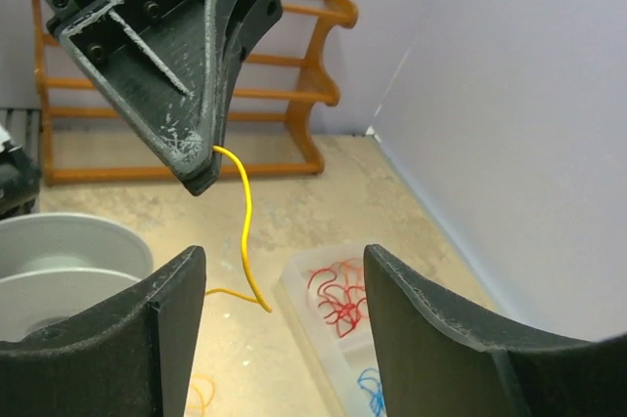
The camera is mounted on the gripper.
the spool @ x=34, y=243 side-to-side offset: 23 centimetres to the left
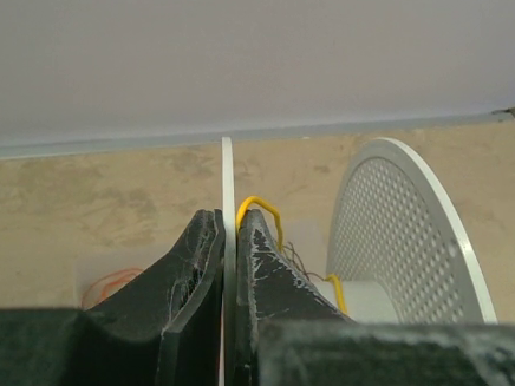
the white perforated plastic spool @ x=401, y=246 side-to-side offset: 6 centimetres to the right
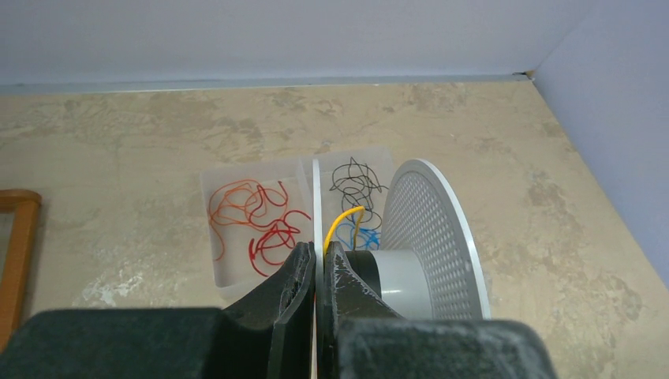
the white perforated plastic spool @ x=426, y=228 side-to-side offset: 5 centimetres to the right
